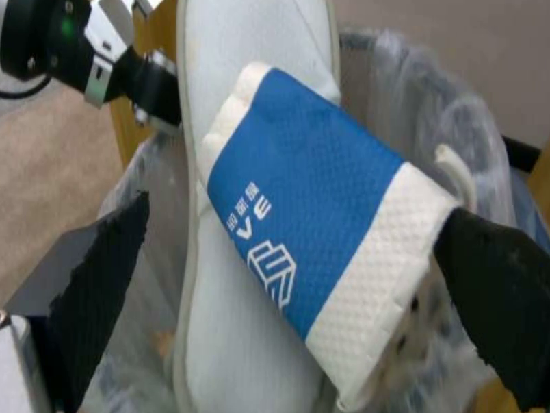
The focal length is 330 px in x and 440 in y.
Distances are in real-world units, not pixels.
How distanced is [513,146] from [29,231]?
1.108 meters

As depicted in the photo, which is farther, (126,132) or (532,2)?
(532,2)

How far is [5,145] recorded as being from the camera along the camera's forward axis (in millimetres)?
761

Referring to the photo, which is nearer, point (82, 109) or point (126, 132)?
point (126, 132)

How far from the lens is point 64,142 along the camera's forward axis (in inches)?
30.94

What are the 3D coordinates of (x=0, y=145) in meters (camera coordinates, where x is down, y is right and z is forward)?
(-0.109, -0.658, 0.759)

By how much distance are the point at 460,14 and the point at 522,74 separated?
0.574ft

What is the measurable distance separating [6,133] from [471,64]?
1162 mm

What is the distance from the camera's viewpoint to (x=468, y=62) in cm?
84.0

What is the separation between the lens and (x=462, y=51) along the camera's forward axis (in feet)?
2.740

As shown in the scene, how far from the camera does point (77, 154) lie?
76.6 centimetres

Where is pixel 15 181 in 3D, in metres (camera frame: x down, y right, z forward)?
(-0.040, -0.565, 0.691)

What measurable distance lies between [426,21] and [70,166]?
0.902 meters

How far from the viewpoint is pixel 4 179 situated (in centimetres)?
69.4

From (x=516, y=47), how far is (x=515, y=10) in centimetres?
6.2

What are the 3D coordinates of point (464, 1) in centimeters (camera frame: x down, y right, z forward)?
(-35.9, 44.1, 79.1)

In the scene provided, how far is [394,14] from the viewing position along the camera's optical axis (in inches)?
34.71

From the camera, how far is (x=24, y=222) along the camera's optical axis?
62.7cm

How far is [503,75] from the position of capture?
0.812 metres

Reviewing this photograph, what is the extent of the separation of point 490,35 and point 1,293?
107.6 cm
